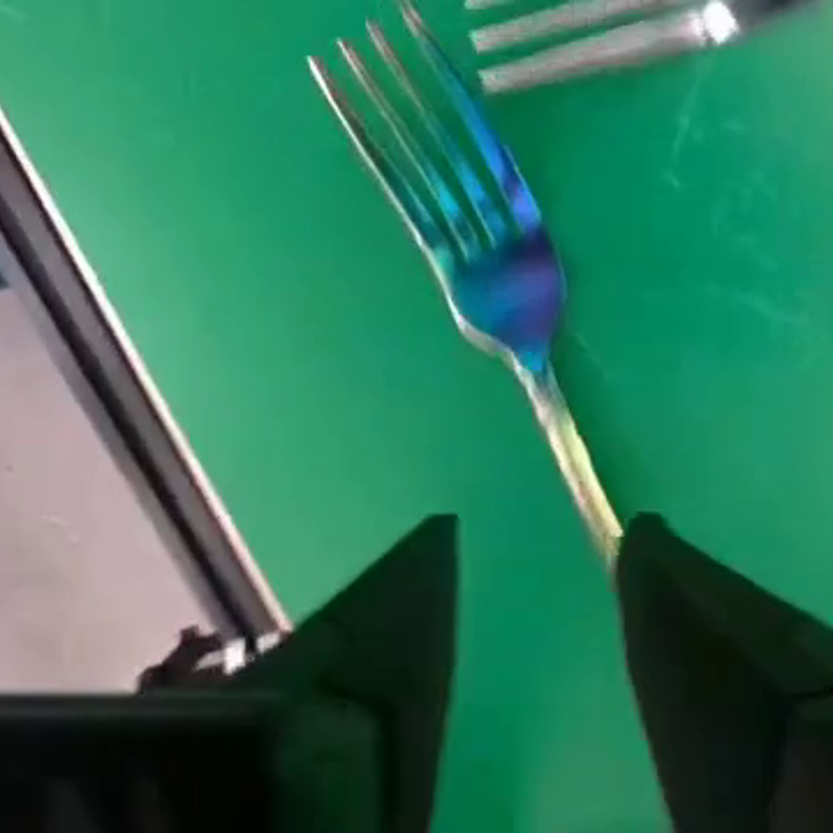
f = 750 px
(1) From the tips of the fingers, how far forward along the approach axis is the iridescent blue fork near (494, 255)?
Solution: 6.4 cm
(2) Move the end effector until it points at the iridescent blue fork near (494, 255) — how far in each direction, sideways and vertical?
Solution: Left 0.6 cm, then up 3.3 cm
